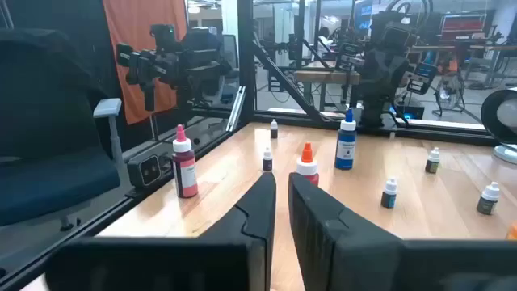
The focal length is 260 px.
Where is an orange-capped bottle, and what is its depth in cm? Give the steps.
Position in the image: (305, 162)
Edges: (296, 167), (316, 163)
Size in the image = sqrt((316 - 296)^2 + (167 - 163)^2) = 20 px
Physical size: about 2.5 cm
Depth = focal length * physical size / size in the image = 260 * 2.5 / 20 = 32.5 cm
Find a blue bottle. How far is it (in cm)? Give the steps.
Position in the image: (345, 146)
Edges: (343, 169), (350, 109)
Size in the image = sqrt((350 - 343)^2 + (169 - 109)^2) = 60 px
Physical size: about 11.7 cm
Depth = focal length * physical size / size in the image = 260 * 11.7 / 60 = 50.7 cm
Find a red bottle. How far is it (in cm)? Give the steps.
Position in the image: (183, 158)
Edges: (179, 125), (187, 197)
Size in the image = sqrt((187 - 179)^2 + (197 - 125)^2) = 72 px
Physical size: about 11.8 cm
Depth = focal length * physical size / size in the image = 260 * 11.8 / 72 = 42.6 cm
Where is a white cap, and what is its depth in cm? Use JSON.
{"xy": [490, 193], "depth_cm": 37.1}
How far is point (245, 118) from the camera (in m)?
0.820
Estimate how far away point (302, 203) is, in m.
0.082
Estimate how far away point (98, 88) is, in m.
1.135
